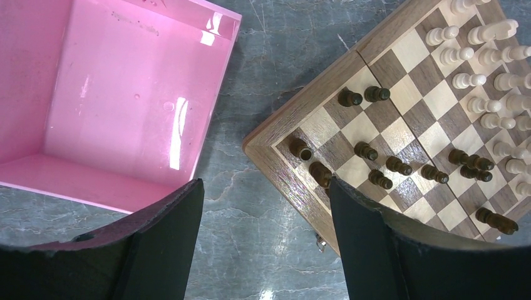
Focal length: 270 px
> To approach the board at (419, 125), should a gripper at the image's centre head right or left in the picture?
right
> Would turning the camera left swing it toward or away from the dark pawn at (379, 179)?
away from
